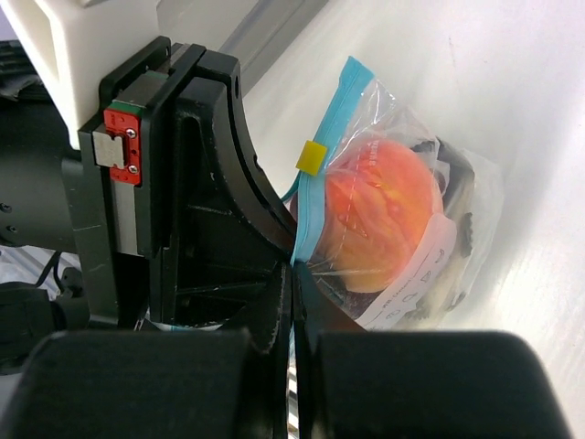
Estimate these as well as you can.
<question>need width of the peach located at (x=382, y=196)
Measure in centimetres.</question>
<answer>4.9 cm</answer>
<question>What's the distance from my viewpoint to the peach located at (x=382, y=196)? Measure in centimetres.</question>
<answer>15.8 cm</answer>
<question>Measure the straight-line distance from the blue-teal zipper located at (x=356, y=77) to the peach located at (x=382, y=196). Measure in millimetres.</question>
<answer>55 mm</answer>
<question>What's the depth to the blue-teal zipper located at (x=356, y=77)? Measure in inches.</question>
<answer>6.3 in</answer>
